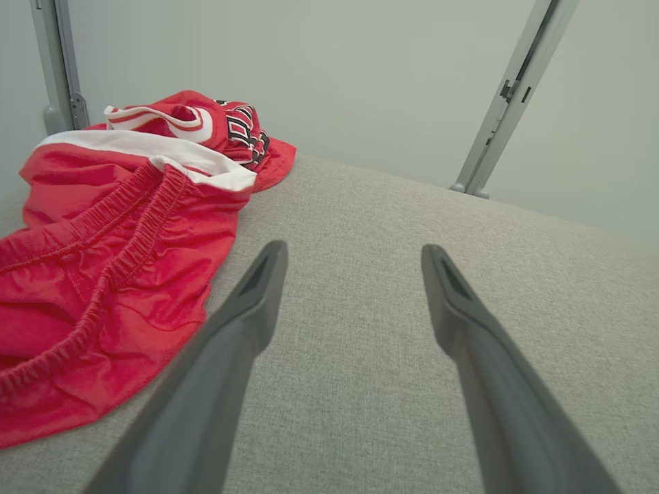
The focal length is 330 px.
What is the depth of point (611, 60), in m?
0.698
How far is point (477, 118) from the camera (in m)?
0.787
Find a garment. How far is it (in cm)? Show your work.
Position in the image: (55, 313)
Endpoints: (2, 238), (143, 385)
Size in the image = √((143 - 2)² + (385 - 238)²) = 204 px
Real size ≈ 10.5 cm
Distance from the camera = focal length × real size / size in the image = 330 × 10.5 / 204 = 17.0 cm
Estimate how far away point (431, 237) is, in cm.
35.5
